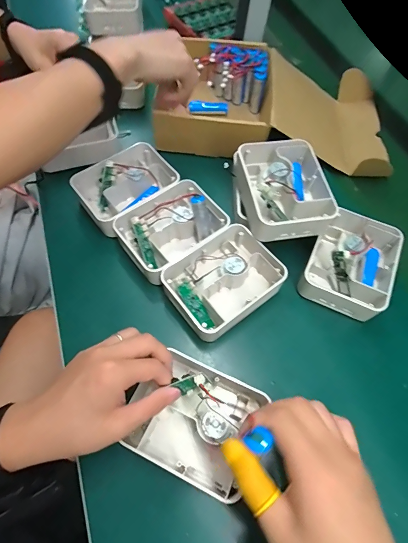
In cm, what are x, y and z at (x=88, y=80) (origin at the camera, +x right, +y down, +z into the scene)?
(-11.9, -19.8, 34.0)

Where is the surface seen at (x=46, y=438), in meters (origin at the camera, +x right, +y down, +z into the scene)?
(-0.126, 0.133, 0.263)

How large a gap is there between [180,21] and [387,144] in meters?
0.472

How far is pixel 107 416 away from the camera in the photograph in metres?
0.268

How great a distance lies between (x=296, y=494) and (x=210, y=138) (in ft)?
1.464

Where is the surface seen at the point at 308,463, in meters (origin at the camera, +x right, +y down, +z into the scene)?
(0.068, 0.126, 0.215)

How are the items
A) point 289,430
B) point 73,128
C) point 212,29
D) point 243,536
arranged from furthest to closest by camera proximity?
point 212,29, point 73,128, point 243,536, point 289,430

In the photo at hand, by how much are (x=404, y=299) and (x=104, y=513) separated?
1.396 ft

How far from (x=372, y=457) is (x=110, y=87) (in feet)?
1.648

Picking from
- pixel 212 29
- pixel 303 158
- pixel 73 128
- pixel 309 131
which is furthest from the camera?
pixel 212 29

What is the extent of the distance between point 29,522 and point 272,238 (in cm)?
46.2

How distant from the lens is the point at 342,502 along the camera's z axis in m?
0.201

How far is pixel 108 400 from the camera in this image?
0.269 metres

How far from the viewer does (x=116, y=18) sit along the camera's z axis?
58.1 centimetres

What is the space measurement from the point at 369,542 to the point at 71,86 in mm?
437

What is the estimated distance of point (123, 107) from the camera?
571 millimetres

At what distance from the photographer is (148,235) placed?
1.420ft

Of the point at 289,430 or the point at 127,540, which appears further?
the point at 127,540

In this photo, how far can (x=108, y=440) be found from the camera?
274mm

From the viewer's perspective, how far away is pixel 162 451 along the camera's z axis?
1.067 ft

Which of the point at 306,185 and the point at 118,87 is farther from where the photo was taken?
the point at 306,185

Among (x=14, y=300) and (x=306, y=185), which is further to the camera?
(x=14, y=300)

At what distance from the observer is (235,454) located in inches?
9.17
